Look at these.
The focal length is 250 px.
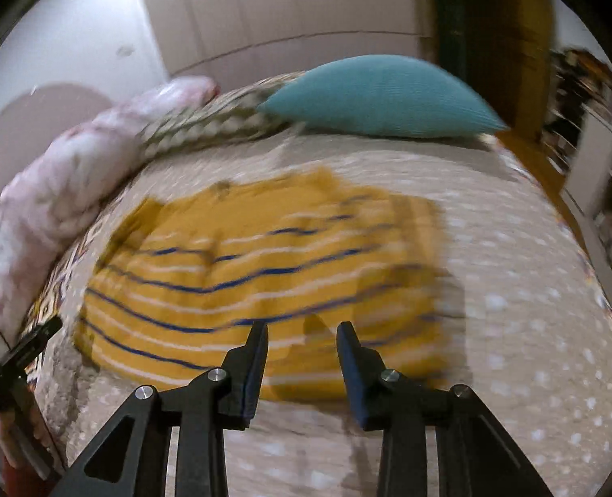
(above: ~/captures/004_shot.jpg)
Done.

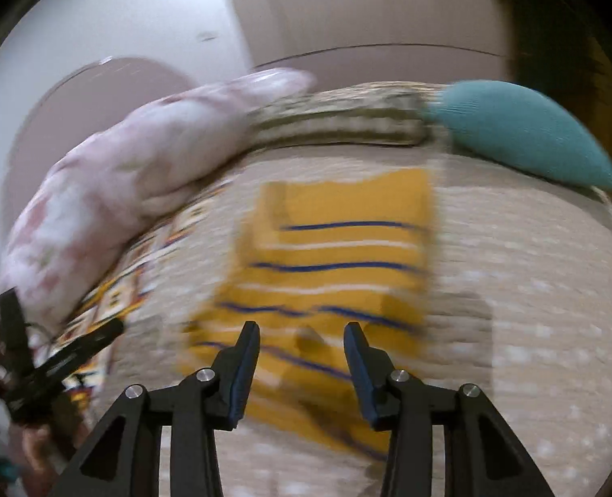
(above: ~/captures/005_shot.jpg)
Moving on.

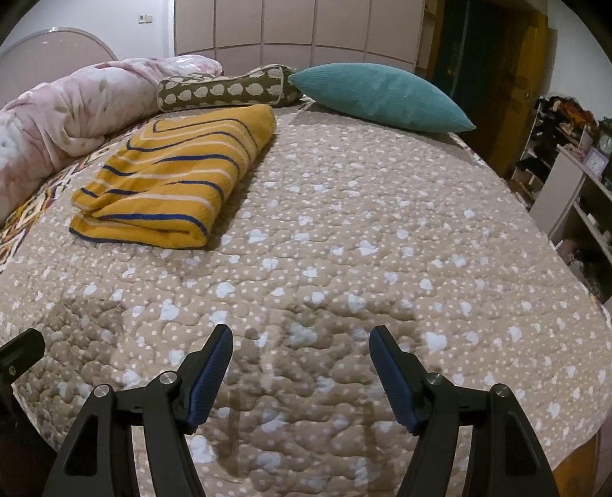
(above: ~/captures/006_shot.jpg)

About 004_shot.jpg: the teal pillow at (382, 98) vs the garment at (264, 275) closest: the garment
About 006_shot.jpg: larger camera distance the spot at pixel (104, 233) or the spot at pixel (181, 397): the spot at pixel (104, 233)
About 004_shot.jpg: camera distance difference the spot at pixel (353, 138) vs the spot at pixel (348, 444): 0.288 m
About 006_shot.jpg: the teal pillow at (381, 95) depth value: 0.451 m
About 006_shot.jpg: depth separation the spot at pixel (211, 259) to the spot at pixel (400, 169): 0.148 m
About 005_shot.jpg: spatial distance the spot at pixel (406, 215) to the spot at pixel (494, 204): 0.193 m
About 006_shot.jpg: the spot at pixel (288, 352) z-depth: 0.143 m
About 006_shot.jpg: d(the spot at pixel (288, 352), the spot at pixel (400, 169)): 0.309 m
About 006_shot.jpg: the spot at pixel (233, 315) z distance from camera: 0.158 m
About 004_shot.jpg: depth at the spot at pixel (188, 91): 0.852 m
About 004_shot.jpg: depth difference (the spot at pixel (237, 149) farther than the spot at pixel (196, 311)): 0.275 m
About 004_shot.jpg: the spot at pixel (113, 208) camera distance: 0.492 m
